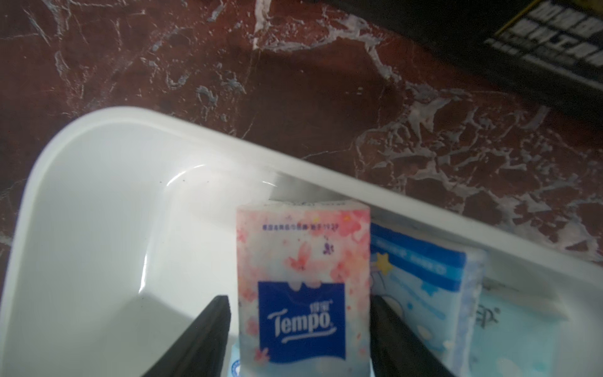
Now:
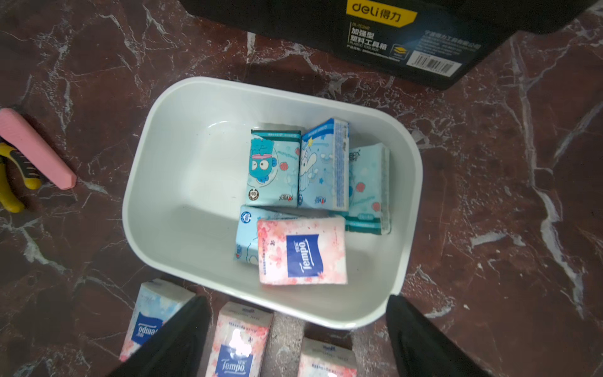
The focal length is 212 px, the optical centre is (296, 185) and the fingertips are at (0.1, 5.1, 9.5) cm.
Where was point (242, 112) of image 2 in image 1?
[238, 158]
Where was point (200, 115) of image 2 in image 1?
[153, 163]
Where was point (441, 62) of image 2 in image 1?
out of view
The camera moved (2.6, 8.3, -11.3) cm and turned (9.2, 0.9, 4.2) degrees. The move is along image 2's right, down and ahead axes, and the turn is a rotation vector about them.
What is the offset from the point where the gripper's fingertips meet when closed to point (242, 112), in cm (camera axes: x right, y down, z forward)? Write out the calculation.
Same point in image 1: (238, 158)
Lens distortion: small
With the camera's turn undone = (238, 158) rotated by (-9.2, -0.9, -4.2) degrees = (234, 197)
Disparity in y = 197 − 112 = 85 px
Pixels from centre = 197 − 185 = 12 px
Depth = (focal length × move down − pixels from centre × move ahead) ÷ disparity = (212 × 8.3 − 12 × (-11.3)) ÷ 85 = (1759.6 − (-135.6)) ÷ 85 = 1895.2 ÷ 85 = 22.3 cm
Right of the camera ≈ -5.6 cm
Down from the camera ≈ -7.2 cm
From the fingertips = (right, down, depth) − fingertips = (-5.6, -7.2, 22.3) − (0.1, 5.1, 9.5) = (-5.7, -12.3, 12.8) cm
Between the fingers? no
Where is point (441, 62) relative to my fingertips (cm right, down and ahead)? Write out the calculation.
Same point in image 1: out of view, so can't triangulate
Depth by eye ≈ 19.0 cm
Right of the camera ≈ 13.1 cm
Down from the camera ≈ -10.3 cm
From the fingertips = (right, down, depth) − fingertips = (13.1, -10.3, 19.0) − (0.1, 5.1, 9.5) = (13.0, -15.4, 9.5) cm
Between the fingers? no
